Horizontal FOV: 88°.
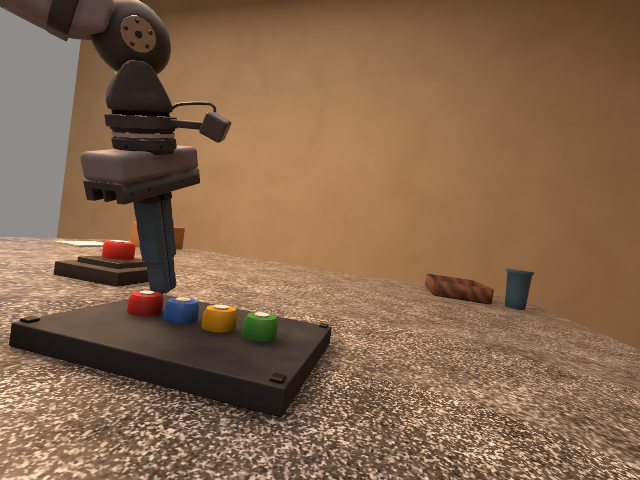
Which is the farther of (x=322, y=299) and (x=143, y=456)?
(x=322, y=299)

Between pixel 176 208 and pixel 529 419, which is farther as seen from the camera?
pixel 176 208

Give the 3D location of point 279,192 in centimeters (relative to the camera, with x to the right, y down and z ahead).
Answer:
(-27.2, -31.9, 221.4)

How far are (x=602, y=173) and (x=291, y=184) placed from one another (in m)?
1.780

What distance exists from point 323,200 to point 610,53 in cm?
177.9

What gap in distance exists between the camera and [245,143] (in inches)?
89.50

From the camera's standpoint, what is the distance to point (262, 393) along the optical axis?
0.261 m

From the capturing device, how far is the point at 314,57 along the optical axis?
217.6 centimetres

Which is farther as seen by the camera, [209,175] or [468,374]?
[209,175]

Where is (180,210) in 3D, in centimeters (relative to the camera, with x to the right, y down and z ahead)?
(-100.4, -21.2, 237.5)

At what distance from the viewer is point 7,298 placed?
465 mm

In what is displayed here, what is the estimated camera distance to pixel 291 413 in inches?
10.49

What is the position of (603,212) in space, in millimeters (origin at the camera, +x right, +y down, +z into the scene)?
(1550, -150, 1805)

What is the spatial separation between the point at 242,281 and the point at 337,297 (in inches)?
9.98

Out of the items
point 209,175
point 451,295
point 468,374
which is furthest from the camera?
point 209,175

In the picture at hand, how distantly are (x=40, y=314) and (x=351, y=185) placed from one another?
72.19 inches

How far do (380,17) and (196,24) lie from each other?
51.53 inches

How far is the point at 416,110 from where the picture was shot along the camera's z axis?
6.657ft

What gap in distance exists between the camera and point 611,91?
1.806 m

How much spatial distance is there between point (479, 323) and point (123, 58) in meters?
0.764

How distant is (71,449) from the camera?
0.196 meters

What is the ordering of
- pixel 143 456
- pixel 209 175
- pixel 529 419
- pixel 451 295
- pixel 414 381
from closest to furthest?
pixel 143 456 < pixel 529 419 < pixel 414 381 < pixel 451 295 < pixel 209 175

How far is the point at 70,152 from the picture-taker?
2.597m
